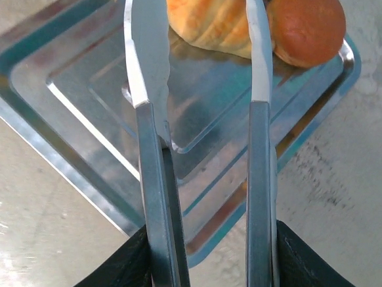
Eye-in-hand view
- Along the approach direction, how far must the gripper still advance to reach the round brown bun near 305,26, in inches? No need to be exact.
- 9 inches.
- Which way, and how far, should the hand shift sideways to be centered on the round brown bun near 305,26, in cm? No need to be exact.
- Right by 9 centimeters.
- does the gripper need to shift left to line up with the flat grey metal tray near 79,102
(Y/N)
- Y.
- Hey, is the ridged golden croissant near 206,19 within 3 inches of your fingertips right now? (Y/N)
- N.
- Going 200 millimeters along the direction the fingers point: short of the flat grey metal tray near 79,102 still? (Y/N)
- N.
